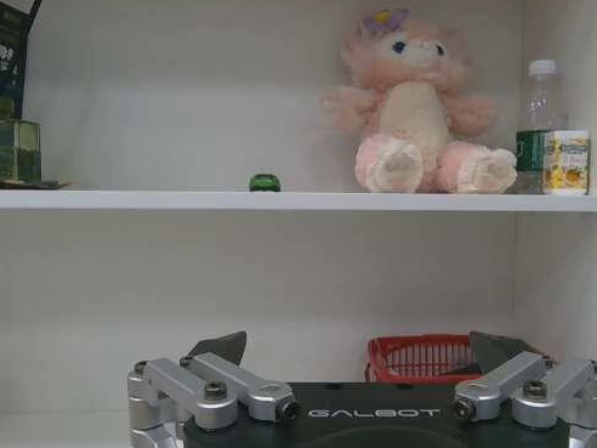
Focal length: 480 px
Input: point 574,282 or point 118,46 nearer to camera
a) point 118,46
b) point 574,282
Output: b
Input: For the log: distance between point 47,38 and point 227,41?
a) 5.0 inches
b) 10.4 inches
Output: b
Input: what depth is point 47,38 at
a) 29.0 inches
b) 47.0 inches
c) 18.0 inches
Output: a
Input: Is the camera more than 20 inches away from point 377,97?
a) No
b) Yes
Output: b
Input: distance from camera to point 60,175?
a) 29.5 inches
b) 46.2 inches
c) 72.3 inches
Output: a
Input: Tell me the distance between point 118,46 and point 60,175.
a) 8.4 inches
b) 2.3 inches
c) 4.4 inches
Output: a
